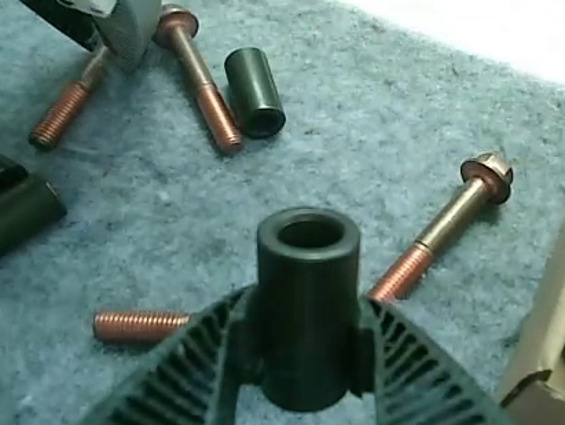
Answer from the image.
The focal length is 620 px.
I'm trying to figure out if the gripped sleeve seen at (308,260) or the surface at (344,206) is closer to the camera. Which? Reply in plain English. The gripped sleeve seen at (308,260) is closest.
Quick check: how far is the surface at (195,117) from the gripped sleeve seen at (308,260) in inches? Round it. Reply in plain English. The distance is about 6 inches.
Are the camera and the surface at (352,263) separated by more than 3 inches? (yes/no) Yes.
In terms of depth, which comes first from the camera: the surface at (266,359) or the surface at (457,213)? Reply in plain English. The surface at (266,359), I think.
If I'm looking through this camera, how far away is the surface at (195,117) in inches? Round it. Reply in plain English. Roughly 10 inches from the viewpoint.
